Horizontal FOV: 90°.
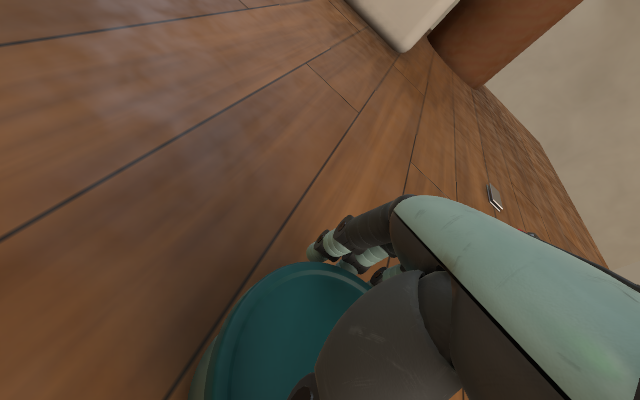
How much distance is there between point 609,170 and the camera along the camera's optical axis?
105.17 inches

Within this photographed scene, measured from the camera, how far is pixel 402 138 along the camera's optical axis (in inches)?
19.53

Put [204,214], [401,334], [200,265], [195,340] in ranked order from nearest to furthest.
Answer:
[401,334], [195,340], [200,265], [204,214]

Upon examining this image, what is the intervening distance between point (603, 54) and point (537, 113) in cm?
53.0

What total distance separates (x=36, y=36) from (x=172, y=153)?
0.362 feet

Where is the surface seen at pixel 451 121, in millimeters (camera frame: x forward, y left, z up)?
(745, -307, 183)

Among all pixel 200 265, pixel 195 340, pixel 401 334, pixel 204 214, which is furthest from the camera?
pixel 204 214

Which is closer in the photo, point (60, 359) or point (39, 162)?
point (60, 359)

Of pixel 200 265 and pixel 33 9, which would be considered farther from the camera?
pixel 33 9

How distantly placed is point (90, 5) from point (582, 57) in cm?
308.3

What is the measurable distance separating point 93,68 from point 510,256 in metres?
0.27

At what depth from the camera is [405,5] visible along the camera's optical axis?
2.313 ft

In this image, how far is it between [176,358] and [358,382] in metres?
0.12

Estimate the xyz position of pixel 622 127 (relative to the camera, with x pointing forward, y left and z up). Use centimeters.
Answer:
(248.2, -235.1, 56.3)

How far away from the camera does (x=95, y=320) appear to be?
5.66 inches

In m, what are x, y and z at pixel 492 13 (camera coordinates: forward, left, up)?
(1.062, -0.574, 0.620)

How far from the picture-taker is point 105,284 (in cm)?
15.4

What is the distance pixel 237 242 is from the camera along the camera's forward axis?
211 millimetres

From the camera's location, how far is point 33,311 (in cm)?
13.3

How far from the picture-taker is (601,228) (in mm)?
2951

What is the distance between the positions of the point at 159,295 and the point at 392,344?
13.8 centimetres

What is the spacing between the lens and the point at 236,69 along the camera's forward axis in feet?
1.06

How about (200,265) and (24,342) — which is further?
(200,265)
